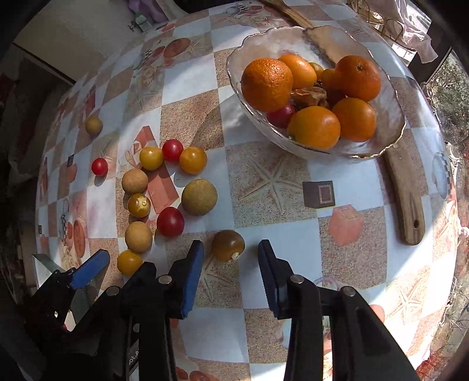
The dark brown-green tomato at 228,245 or the brown fruit at 134,179: which one is farther away from the camera? brown fruit
The yellow tomato at 193,159 less wide than 0.33 in? No.
Determine the physical width of the dark brown-green tomato at 228,245. (Unit: inches) 0.8
